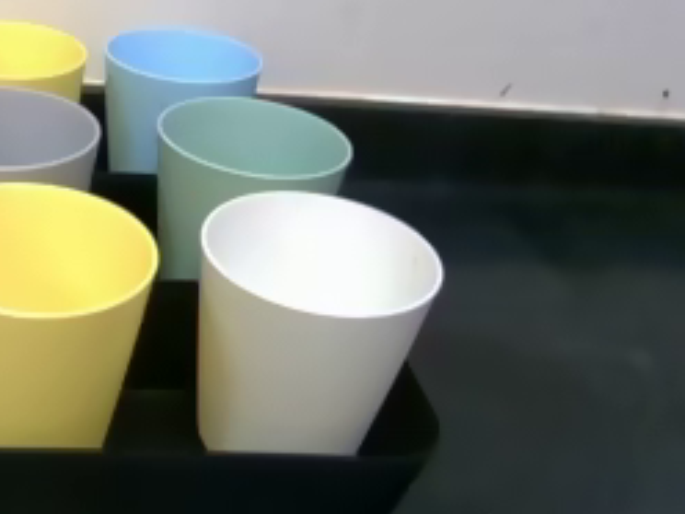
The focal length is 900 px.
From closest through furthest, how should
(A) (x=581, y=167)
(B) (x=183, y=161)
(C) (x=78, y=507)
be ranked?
(C) (x=78, y=507) → (B) (x=183, y=161) → (A) (x=581, y=167)

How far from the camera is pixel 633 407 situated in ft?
1.371

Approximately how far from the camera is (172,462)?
0.878ft

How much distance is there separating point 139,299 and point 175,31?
0.831ft

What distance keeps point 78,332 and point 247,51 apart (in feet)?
0.891

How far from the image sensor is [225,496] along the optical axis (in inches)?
11.14

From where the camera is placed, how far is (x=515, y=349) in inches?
17.19

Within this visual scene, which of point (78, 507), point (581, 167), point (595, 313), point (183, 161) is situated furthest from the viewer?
point (581, 167)

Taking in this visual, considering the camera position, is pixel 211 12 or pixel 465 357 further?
pixel 211 12

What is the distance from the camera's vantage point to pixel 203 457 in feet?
0.887

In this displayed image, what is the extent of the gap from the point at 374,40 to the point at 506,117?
97 mm

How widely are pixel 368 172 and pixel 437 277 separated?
0.933 feet

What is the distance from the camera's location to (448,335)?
43.4cm

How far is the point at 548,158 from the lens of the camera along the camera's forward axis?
0.598 metres

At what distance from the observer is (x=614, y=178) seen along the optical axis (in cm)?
62.0

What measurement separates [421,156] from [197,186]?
24.8 centimetres

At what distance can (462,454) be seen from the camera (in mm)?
362

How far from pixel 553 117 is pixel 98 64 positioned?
0.903 feet

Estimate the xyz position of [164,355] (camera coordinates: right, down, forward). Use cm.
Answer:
(-7.0, 3.8, 34.6)

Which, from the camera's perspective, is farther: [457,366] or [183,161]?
[457,366]

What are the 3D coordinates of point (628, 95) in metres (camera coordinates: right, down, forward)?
(0.164, -0.096, 0.597)

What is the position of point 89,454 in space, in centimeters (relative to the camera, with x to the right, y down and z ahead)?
(-7.5, 5.9, 25.7)

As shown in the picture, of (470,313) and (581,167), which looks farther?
(581,167)
